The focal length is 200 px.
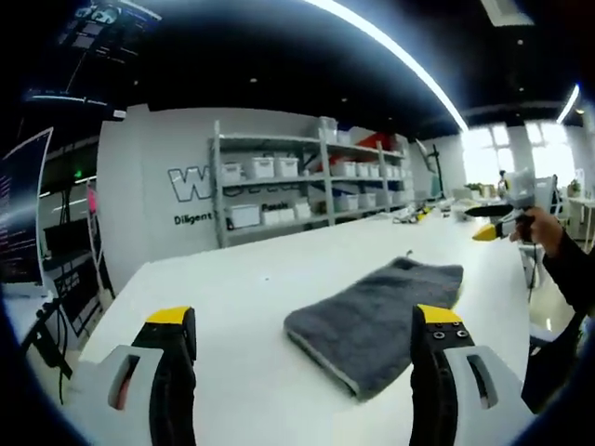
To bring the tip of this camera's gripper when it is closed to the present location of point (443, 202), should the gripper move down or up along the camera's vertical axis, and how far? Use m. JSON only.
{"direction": "up", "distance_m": 0.227}

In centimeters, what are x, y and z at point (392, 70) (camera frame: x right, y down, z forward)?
(142.1, -235.5, 211.9)

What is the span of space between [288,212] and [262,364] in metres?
2.581

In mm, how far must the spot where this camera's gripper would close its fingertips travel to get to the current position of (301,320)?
174

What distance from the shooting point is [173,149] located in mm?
2128

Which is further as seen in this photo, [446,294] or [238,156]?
[238,156]

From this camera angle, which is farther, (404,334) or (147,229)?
(147,229)

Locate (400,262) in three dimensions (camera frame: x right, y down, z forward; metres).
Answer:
(0.232, 0.093, 0.413)

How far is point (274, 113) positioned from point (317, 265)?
313.4 cm

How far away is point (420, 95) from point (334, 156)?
7.491ft

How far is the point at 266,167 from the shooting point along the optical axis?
7.317 ft

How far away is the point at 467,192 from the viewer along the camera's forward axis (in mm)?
2064

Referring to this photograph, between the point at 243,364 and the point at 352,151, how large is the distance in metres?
3.593

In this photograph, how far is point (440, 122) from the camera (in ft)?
12.317

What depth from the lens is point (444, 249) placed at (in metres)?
0.525

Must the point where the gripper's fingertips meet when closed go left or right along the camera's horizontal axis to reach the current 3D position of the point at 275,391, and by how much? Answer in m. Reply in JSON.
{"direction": "left", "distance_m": 0.025}

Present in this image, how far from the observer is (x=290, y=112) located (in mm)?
3166

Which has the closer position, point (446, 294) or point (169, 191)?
point (446, 294)

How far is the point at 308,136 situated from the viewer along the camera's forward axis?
322.5 centimetres

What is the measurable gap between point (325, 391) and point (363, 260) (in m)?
0.465

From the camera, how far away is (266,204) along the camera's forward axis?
9.667ft

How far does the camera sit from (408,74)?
2.186 meters

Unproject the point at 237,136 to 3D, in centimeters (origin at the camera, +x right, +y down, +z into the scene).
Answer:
(-73.5, -100.3, 205.8)

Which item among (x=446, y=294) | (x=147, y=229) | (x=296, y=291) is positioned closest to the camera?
(x=446, y=294)

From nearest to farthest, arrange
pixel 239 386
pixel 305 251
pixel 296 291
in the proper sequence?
pixel 239 386, pixel 296 291, pixel 305 251

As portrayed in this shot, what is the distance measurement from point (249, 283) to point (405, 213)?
1093 mm

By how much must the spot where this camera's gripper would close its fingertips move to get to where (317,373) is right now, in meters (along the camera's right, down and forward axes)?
(0.022, 0.129, 0.058)
